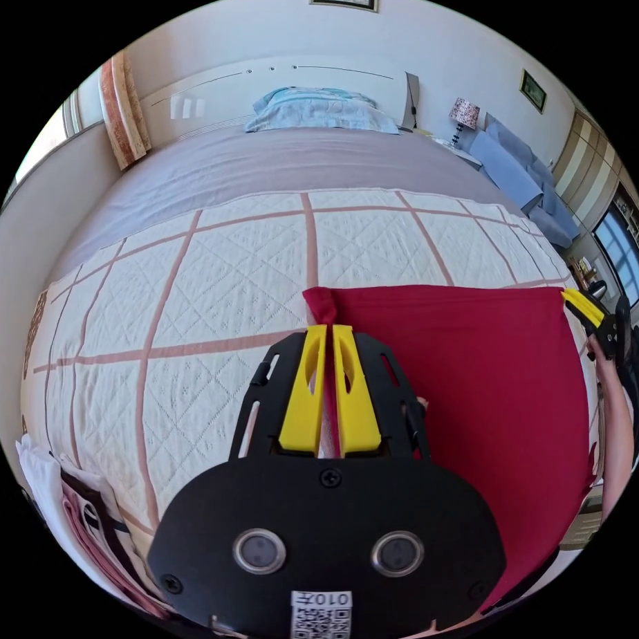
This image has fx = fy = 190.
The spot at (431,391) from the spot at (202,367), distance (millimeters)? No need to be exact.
202 millimeters

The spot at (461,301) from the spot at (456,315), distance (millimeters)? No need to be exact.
27 millimeters

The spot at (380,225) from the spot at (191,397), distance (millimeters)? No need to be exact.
303 millimeters

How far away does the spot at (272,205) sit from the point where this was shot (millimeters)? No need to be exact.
266 millimeters

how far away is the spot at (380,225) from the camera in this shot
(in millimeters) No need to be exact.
252 millimeters

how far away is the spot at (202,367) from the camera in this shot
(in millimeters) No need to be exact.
152 millimeters

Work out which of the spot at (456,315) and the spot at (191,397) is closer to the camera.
The spot at (191,397)

